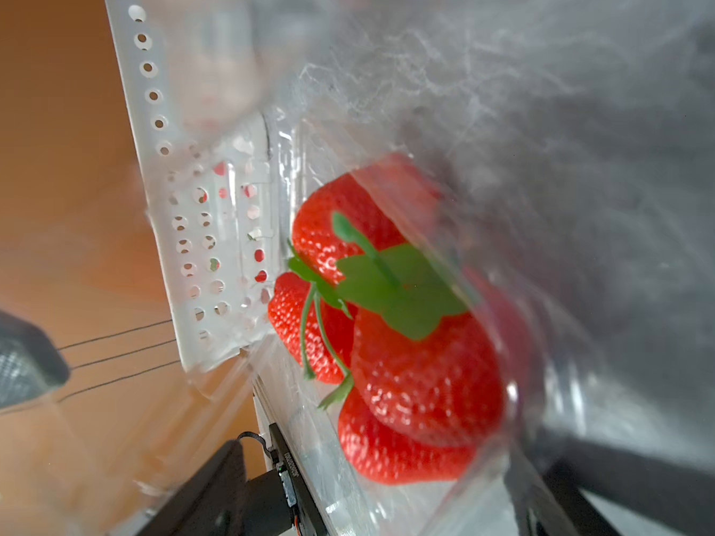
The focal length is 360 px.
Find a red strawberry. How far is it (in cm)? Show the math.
Pixel: (390, 459)
Edge pixels: (338, 423), (454, 479)
Apparent size = √((454 - 338)² + (479 - 423)²) = 129 px
Real size ≈ 3.5 cm
Distance = focal length · real size / apparent size = 360 · 3.5 / 129 = 9.8 cm
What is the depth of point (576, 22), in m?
0.063
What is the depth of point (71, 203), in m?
0.539
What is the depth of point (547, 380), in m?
0.083
